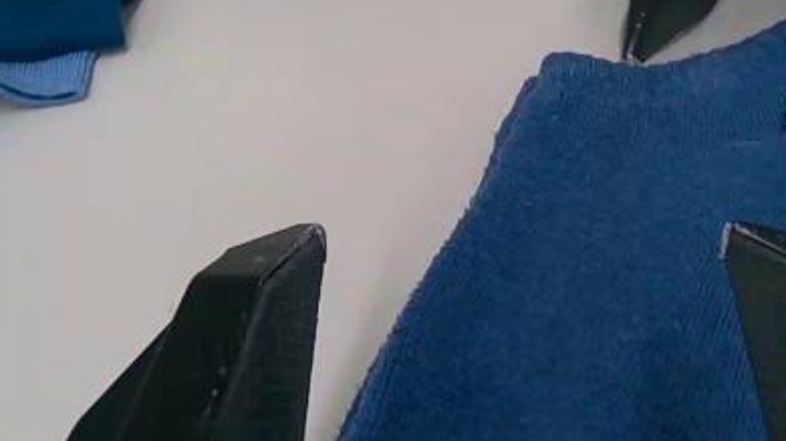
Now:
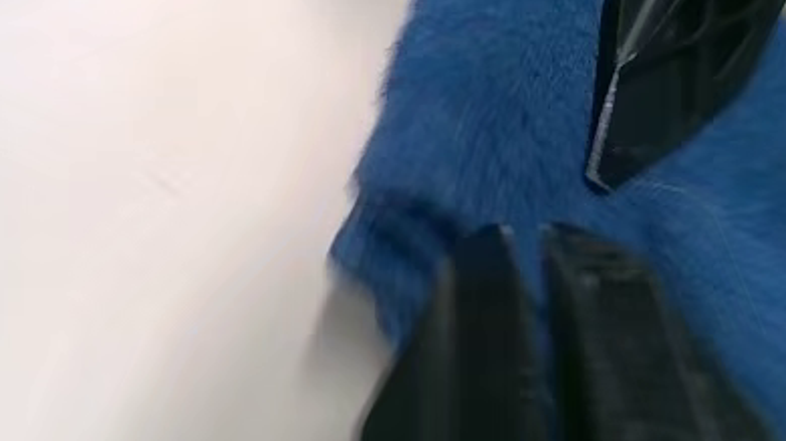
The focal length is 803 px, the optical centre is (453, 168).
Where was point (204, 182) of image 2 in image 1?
hidden
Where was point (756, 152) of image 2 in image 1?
moved
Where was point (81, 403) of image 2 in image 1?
out of view
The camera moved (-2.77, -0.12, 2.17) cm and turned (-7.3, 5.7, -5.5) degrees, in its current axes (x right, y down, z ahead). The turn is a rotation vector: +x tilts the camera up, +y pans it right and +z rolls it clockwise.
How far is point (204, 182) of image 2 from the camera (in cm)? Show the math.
Match in image 1: hidden, so can't triangulate
Depth ≈ 16.4 cm
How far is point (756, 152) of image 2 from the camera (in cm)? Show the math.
Match in image 1: it moved, so can't triangulate
Depth ≈ 13.2 cm
